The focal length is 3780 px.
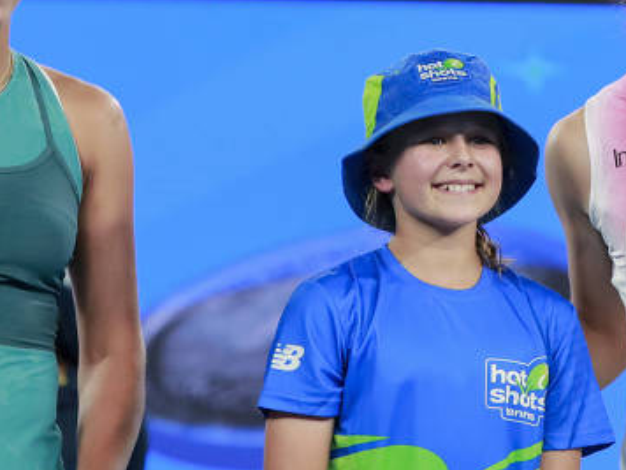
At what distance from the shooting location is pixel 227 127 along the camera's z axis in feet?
33.5

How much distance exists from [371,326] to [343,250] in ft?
15.2

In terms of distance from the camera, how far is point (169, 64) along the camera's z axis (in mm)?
10203

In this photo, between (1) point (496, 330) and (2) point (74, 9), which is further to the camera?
(2) point (74, 9)

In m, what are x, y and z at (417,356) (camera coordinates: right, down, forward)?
(0.15, 0.17, 5.43)

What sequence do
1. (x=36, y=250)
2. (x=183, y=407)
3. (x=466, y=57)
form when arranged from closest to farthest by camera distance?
(x=36, y=250) < (x=466, y=57) < (x=183, y=407)

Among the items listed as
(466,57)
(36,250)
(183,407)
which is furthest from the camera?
(183,407)

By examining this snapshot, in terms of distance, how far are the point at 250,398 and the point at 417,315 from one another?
15.0ft

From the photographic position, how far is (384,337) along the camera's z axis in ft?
17.9

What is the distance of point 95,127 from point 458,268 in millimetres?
816

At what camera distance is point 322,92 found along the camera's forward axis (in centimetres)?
1016

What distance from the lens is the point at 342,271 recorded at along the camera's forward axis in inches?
223

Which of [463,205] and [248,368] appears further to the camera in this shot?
[248,368]

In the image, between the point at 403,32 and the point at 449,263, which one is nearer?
the point at 449,263

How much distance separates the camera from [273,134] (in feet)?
33.5

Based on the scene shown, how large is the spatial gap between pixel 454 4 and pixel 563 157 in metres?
4.04

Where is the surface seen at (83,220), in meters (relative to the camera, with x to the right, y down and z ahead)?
(-0.31, -0.02, 5.18)

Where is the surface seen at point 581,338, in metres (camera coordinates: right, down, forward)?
(0.40, 0.16, 5.71)

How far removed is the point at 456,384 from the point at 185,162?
4816 mm

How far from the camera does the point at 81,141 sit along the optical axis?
5107mm

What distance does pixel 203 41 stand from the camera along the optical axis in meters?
10.2

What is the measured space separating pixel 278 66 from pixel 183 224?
500 millimetres

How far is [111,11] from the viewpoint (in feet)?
33.4
